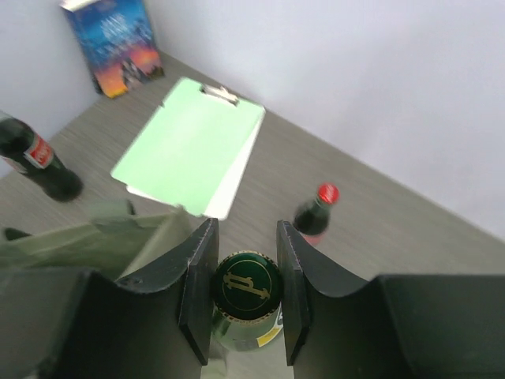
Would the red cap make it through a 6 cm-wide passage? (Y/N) Y.
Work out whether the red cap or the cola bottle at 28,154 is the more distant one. The cola bottle.
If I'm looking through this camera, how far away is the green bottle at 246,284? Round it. 11 cm.
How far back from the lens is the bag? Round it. 35 cm.
